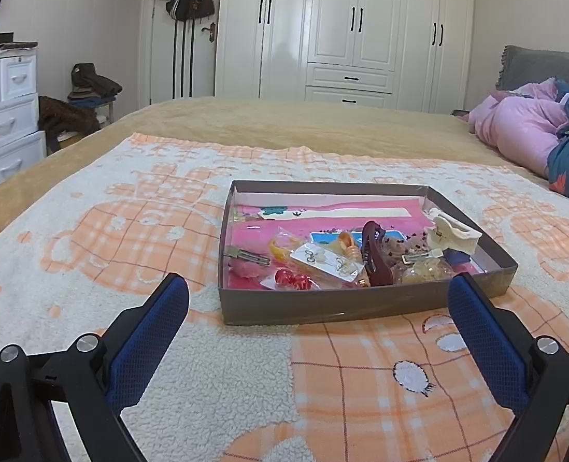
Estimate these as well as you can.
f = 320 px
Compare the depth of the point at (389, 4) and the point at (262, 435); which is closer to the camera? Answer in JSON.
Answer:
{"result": "point at (262, 435)"}
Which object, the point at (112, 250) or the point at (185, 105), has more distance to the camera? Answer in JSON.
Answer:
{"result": "point at (185, 105)"}
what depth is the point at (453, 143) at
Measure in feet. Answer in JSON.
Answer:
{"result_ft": 3.3}
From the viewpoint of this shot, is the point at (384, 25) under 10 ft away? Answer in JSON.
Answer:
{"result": true}
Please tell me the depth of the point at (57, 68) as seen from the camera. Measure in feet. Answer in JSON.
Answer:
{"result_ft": 5.2}
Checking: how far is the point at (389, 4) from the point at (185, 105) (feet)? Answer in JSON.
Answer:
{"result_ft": 7.0}
